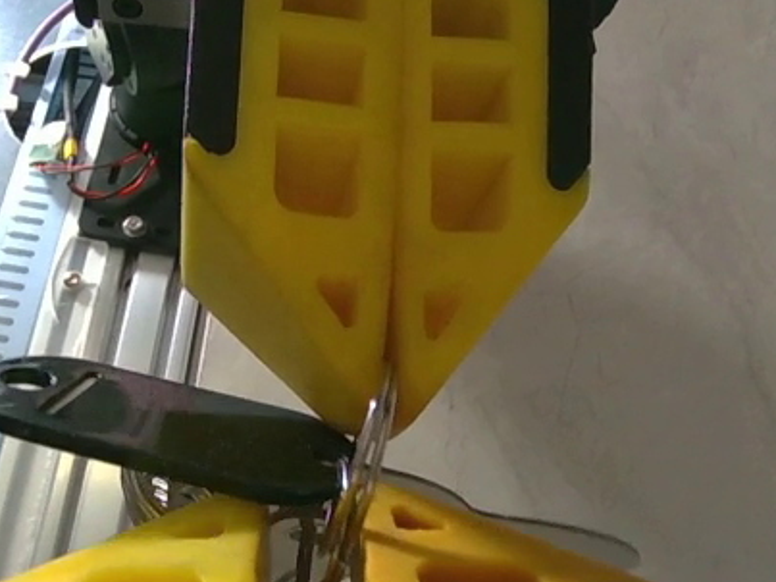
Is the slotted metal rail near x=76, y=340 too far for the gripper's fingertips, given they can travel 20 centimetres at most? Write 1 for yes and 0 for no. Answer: 1
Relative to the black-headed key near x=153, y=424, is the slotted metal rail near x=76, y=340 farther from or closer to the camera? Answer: Farther.
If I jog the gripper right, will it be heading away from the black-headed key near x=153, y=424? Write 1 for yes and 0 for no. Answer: 1
